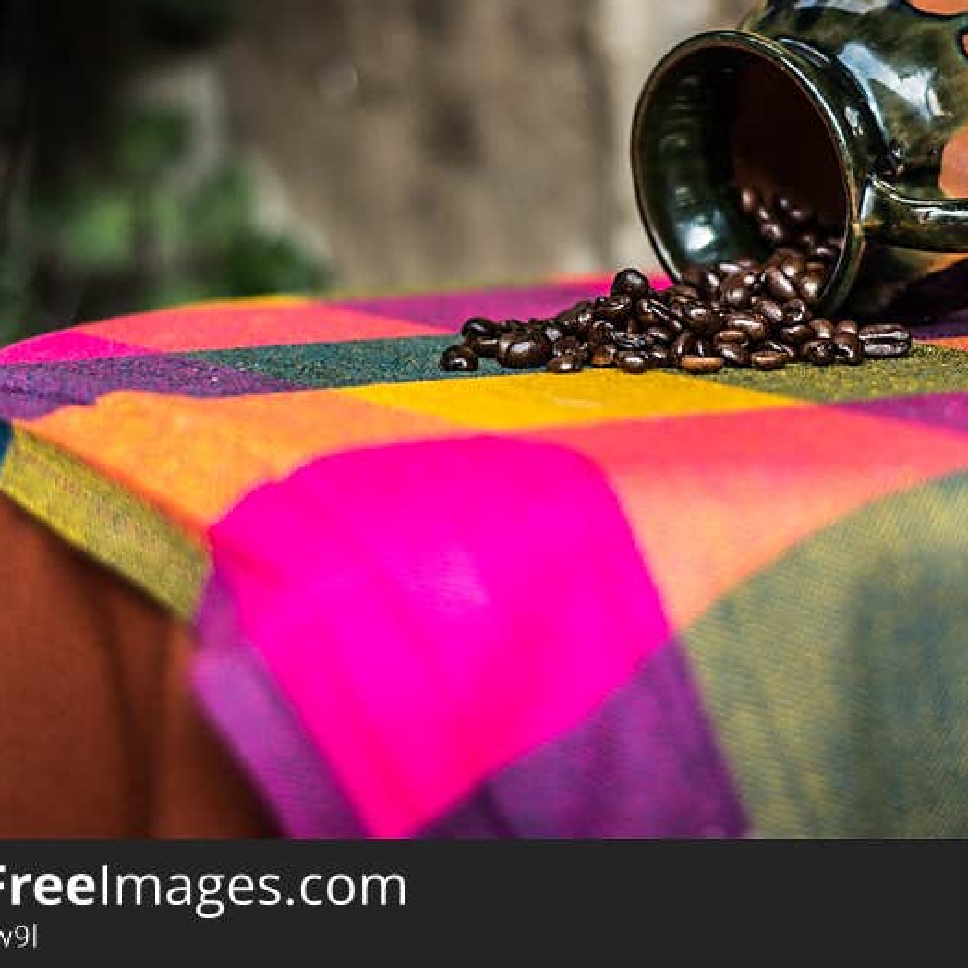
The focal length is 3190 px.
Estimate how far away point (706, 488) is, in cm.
68.6
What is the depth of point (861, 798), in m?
0.68
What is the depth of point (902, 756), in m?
0.68
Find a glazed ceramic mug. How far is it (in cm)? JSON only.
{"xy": [858, 133], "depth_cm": 82.4}
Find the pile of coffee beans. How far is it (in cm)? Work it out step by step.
Pixel: (699, 314)
Edges: (440, 355), (906, 329)
Apparent span = √((906 − 440)² + (355 − 329)²) = 467 px
True span ≈ 12.1 cm
Distance = focal length × true span / apparent span = 3190 × 12.1 / 467 = 82.7 cm
